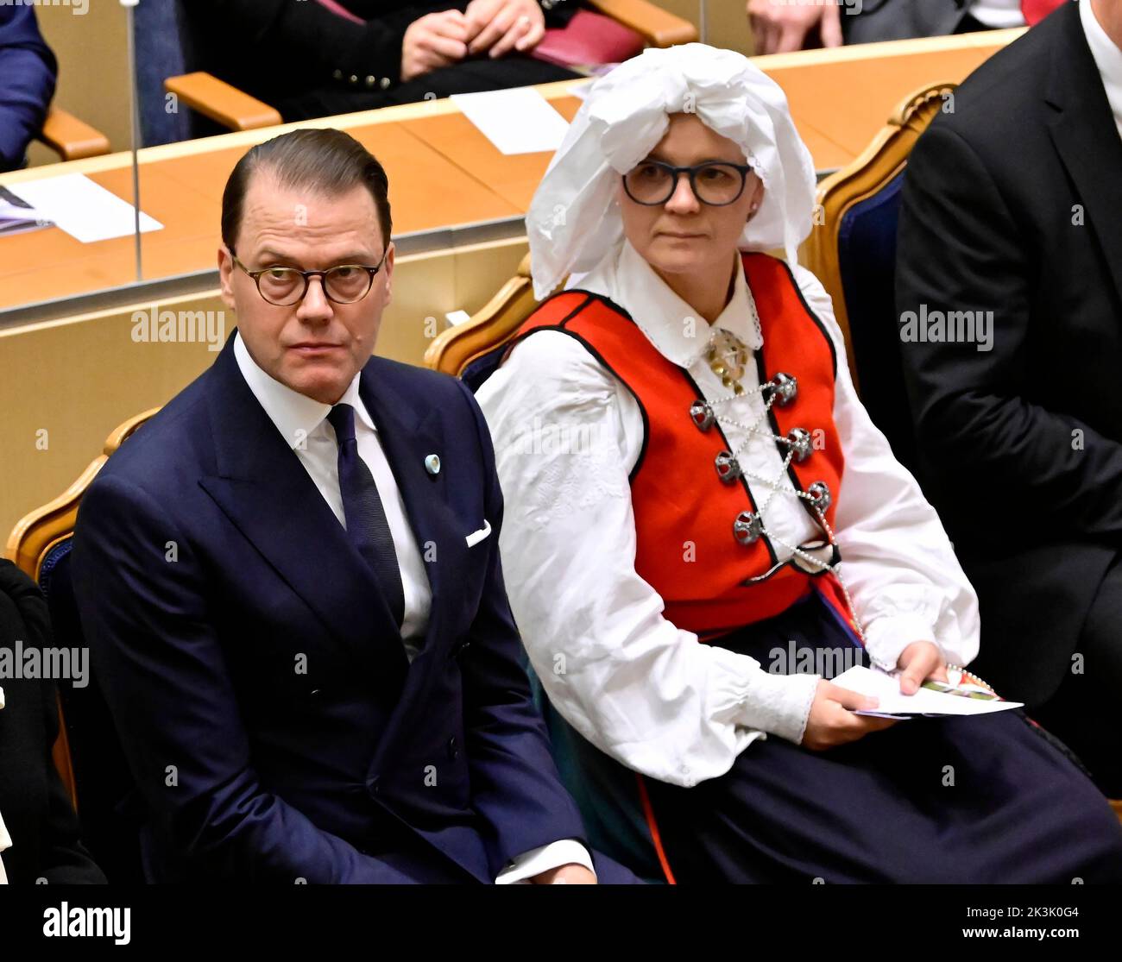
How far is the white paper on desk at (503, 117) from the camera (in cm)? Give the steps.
Edges: (452, 99), (569, 126)
Actual size ≈ 21.0 cm
Size in the image = √((569 − 452)² + (126 − 99)²) = 120 px
Focal length ≈ 3740 px
Depth = focal length × actual size / size in the image = 3740 × 21.0 / 120 = 654.5 cm
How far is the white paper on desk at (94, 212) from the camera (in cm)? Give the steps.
Edges: (7, 188), (162, 227)
Actual size ≈ 25.0 cm
Size in the image = √((162 − 7)² + (227 − 188)²) = 160 px
Depth = focal length × actual size / size in the image = 3740 × 25.0 / 160 = 584.4 cm
